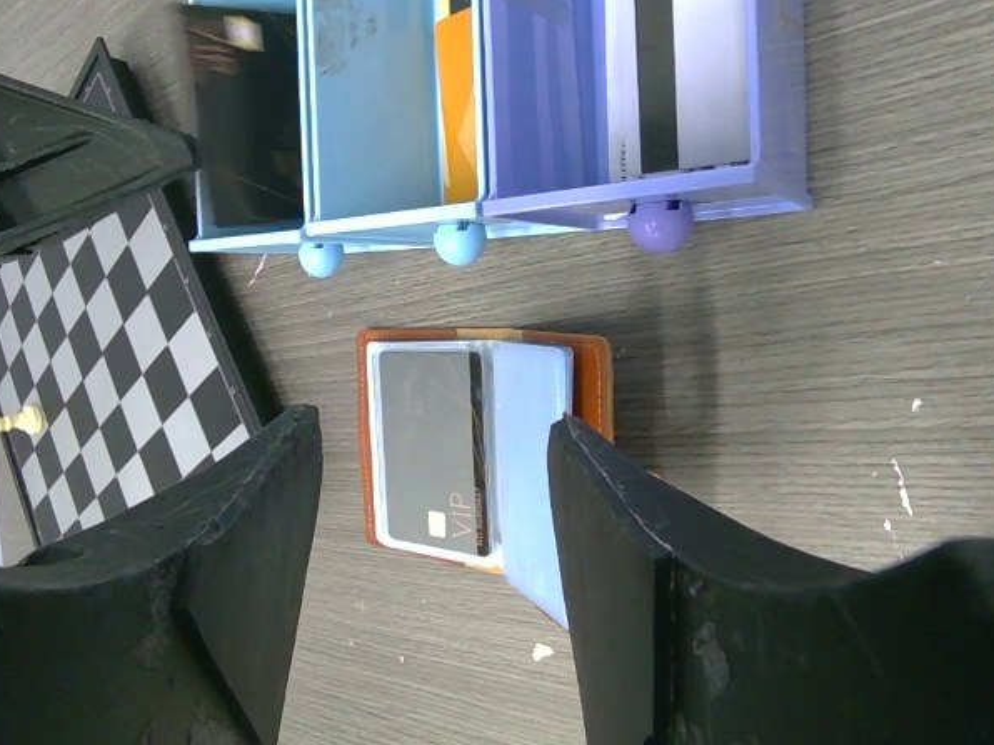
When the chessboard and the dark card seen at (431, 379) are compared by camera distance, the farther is the chessboard.
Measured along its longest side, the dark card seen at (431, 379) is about 84 mm.
